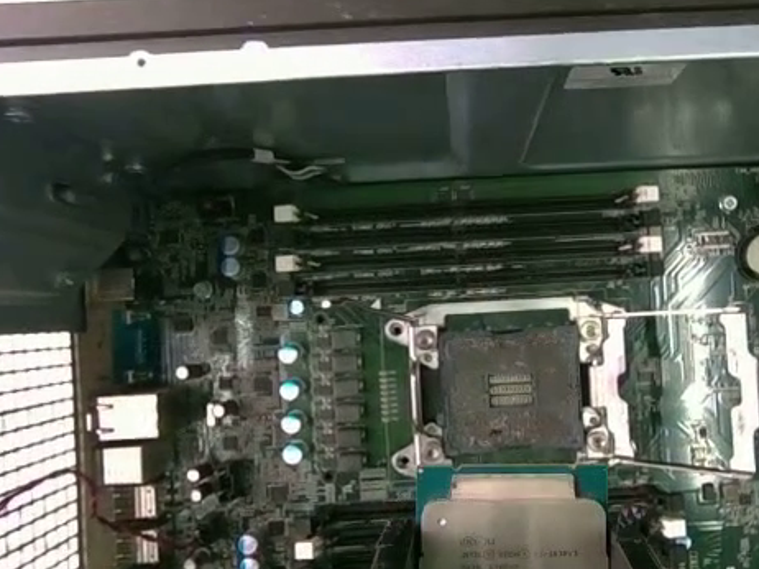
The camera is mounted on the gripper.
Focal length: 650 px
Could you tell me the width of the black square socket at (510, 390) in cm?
5.7 cm
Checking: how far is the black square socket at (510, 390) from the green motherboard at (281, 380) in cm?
9.7 cm
